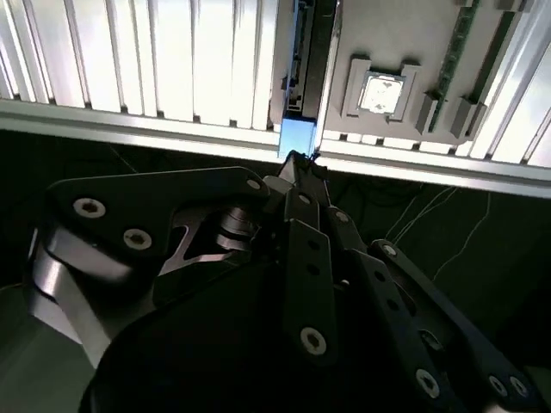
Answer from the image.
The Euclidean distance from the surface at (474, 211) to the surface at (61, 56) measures 1482mm.
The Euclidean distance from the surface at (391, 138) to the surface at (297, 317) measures 324mm.
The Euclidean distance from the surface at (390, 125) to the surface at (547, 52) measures 149mm.
